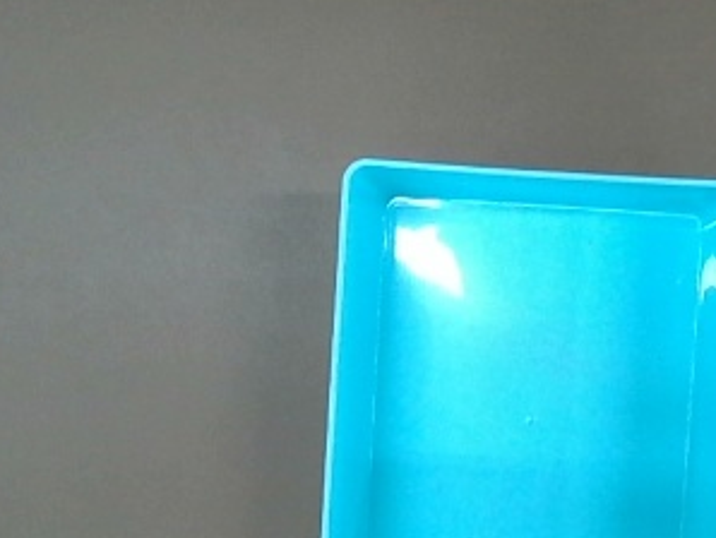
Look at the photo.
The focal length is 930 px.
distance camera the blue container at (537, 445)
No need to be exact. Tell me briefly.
The camera sees the blue container at (537, 445) at a depth of 63 centimetres.

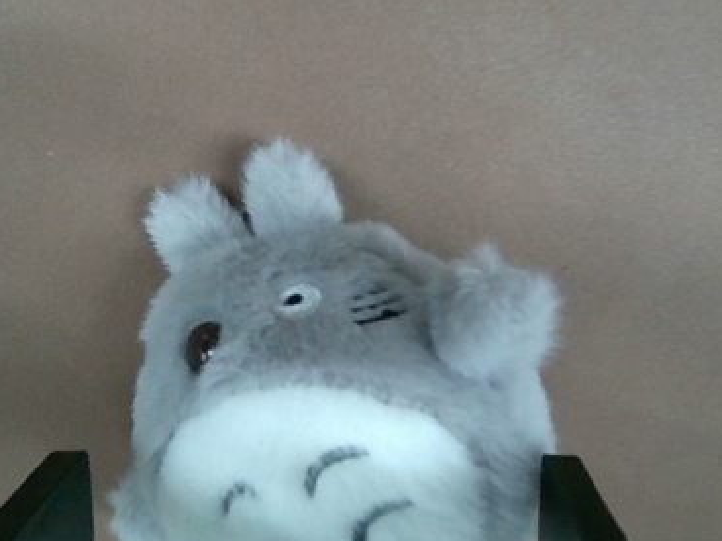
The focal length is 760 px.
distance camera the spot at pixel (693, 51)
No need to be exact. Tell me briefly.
The camera sees the spot at pixel (693, 51) at a depth of 20 centimetres.

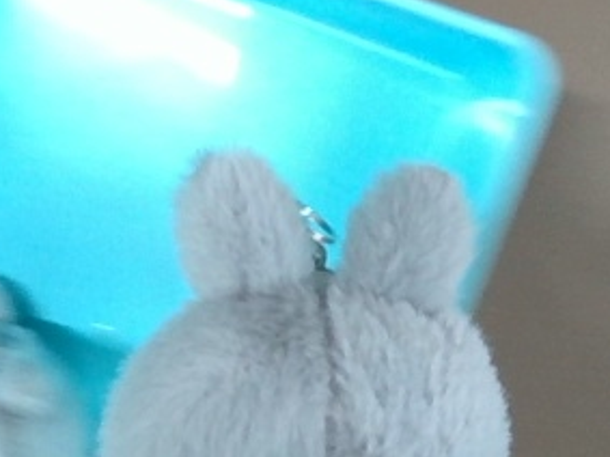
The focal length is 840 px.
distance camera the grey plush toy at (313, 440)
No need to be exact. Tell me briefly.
The camera sees the grey plush toy at (313, 440) at a depth of 11 centimetres.

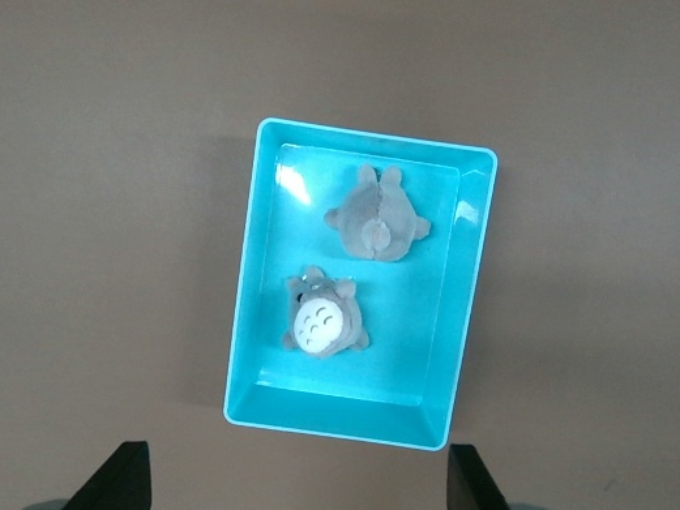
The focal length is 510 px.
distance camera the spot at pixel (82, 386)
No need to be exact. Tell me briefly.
The camera sees the spot at pixel (82, 386) at a depth of 62 centimetres.

